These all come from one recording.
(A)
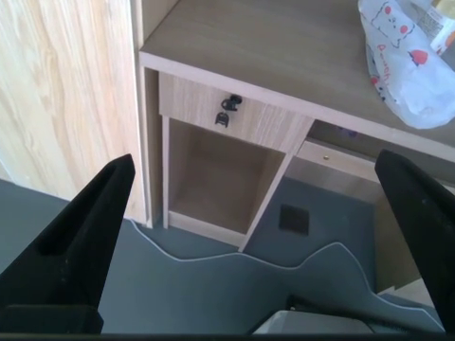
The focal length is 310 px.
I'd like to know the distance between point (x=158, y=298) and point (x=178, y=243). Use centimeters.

About 19.1 centimeters.

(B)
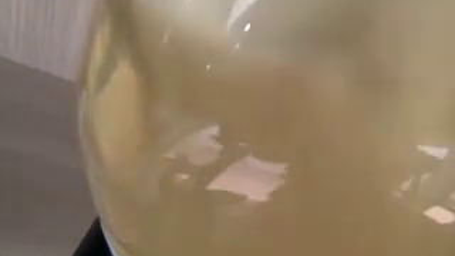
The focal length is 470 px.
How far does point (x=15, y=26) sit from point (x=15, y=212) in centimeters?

About 19.2 centimeters.

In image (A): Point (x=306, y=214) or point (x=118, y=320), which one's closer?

Point (x=118, y=320).

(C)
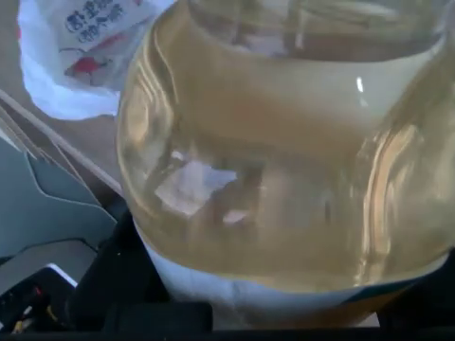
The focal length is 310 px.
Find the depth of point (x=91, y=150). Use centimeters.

About 47.7 centimeters.

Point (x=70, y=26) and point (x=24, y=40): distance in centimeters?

About 9.8 centimeters.

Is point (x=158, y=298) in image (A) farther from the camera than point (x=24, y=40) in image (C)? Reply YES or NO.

YES.

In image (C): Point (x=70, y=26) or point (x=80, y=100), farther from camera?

Point (x=70, y=26).

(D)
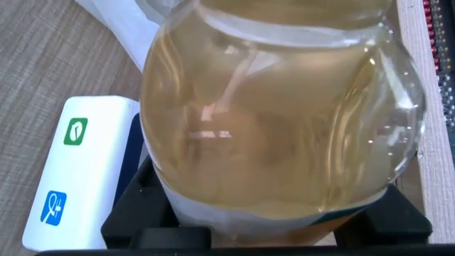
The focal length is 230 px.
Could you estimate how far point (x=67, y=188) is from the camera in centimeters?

About 13.4 centimeters.

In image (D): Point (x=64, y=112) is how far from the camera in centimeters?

About 16.0 centimeters.

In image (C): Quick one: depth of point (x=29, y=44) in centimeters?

About 42.0 centimeters.

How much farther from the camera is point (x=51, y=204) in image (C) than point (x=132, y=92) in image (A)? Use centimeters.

55.5 centimeters.

